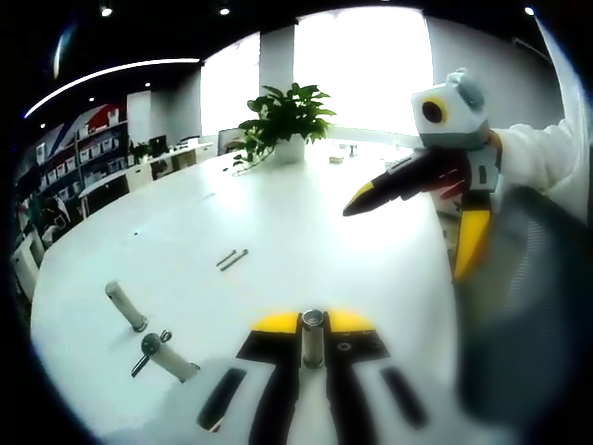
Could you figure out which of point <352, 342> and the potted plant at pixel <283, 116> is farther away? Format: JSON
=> {"answer": "potted plant at pixel <283, 116>"}
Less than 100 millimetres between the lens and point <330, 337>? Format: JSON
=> {"answer": true}
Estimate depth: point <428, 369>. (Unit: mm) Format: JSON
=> {"answer_mm": 119}
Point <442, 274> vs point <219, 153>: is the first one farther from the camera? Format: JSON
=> {"answer": false}
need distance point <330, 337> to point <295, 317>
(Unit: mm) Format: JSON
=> {"answer_mm": 31}
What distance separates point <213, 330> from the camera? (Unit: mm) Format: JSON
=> {"answer_mm": 164}
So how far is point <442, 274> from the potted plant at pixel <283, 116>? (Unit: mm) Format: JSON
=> {"answer_mm": 761}
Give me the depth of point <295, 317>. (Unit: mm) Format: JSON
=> {"answer_mm": 105}
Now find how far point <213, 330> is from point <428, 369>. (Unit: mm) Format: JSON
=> {"answer_mm": 215}
